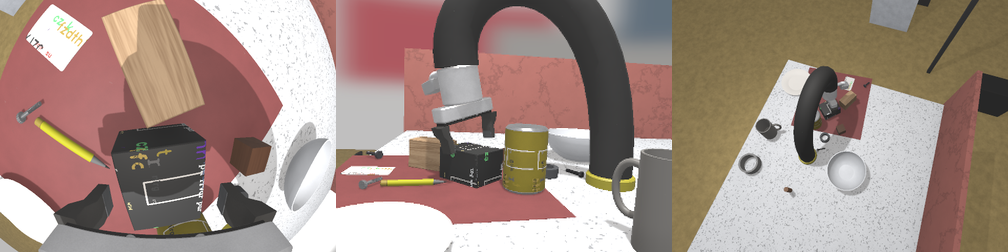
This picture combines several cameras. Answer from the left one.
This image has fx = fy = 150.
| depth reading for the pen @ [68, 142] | 5.3 inches |
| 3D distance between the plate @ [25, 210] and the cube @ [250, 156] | 14.7 inches |
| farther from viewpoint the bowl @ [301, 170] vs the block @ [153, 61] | the bowl |
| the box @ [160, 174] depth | 4.3 inches |
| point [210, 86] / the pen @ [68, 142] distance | 6.8 inches |
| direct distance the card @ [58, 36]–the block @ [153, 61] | 5.1 inches |
